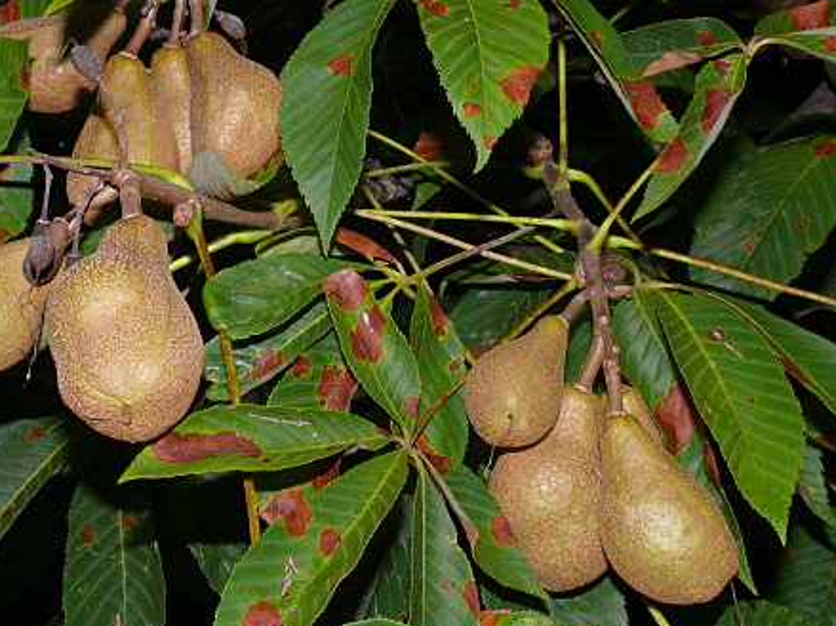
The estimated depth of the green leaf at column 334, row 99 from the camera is 19.1 in.
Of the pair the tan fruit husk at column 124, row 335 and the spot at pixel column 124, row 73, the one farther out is the spot at pixel column 124, row 73.
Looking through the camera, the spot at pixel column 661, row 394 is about 21.3 in away.
